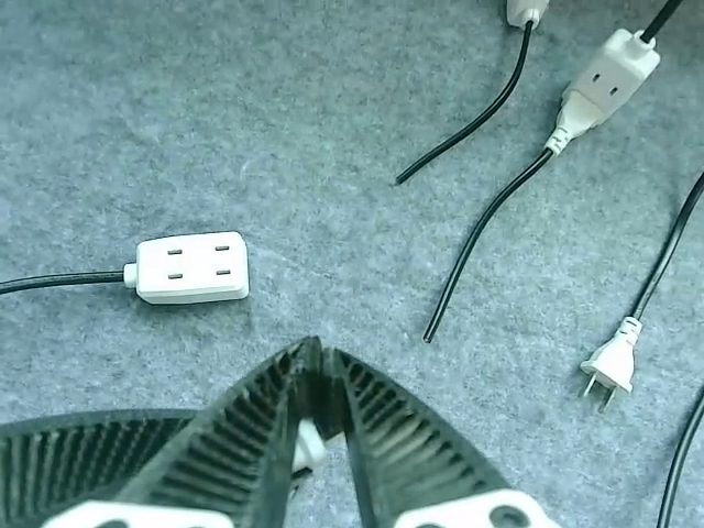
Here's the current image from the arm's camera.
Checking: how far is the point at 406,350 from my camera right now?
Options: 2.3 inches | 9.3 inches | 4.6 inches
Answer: 9.3 inches
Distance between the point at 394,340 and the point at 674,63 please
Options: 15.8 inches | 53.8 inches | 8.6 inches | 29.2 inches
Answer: 8.6 inches
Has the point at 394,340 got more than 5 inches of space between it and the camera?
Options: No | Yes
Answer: Yes
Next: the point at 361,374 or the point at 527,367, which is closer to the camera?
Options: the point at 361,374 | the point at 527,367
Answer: the point at 361,374
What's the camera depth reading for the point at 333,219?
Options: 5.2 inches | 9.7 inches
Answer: 9.7 inches
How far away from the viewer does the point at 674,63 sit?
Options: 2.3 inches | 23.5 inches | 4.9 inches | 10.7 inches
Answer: 10.7 inches
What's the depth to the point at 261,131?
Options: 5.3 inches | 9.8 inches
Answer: 9.8 inches
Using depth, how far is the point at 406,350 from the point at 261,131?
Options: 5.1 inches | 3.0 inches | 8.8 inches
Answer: 5.1 inches
